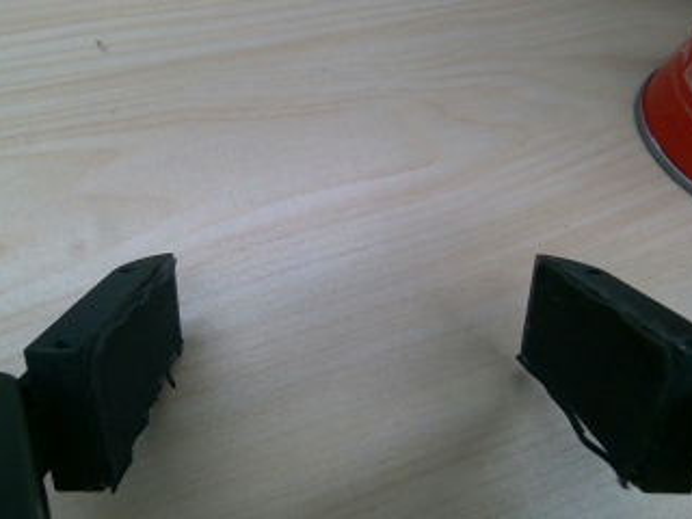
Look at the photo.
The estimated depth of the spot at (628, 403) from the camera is 7.1 centimetres.
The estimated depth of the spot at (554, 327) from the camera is 8.7 centimetres.
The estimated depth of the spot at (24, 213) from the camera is 11.5 centimetres.
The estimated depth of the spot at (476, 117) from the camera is 14.9 centimetres.
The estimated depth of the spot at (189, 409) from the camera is 9.8 centimetres.
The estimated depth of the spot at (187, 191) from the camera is 12.4 centimetres.
